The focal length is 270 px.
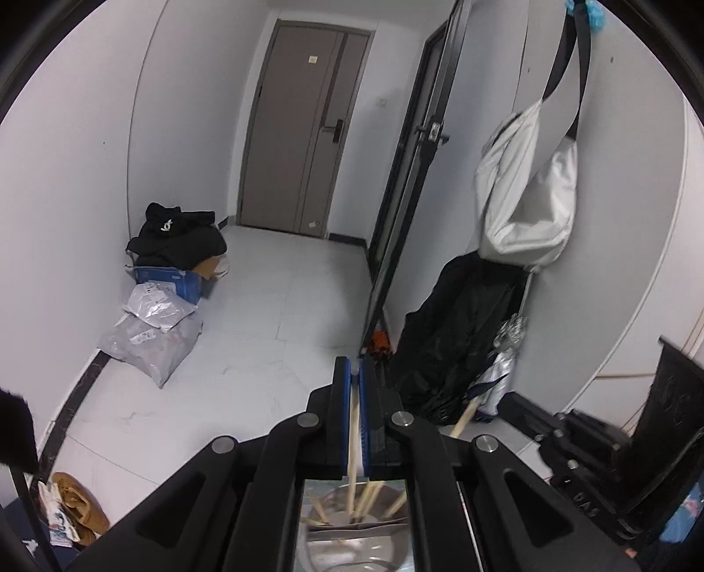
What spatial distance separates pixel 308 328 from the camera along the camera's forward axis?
53.40 inches

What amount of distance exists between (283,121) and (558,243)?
2276mm

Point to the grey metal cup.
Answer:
(352, 541)

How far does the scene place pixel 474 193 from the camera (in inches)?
14.95

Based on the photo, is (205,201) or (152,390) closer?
(152,390)

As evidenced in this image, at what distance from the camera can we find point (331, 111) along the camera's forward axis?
1.851 m

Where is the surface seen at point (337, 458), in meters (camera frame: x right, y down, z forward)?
(-0.004, 0.044, 0.066)

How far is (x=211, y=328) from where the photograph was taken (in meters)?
1.162

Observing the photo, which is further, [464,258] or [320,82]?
[320,82]

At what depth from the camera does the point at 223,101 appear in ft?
4.516

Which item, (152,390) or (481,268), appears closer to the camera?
(481,268)

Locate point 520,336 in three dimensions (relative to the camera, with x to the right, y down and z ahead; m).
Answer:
(0.324, 0.069, 0.444)

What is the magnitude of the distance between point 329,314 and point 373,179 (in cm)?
136.9

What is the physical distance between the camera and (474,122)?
689 millimetres

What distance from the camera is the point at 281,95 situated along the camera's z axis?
173.8cm

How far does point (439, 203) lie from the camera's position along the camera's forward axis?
3.048ft

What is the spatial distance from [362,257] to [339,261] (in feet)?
0.819

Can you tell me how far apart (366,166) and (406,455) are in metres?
2.385
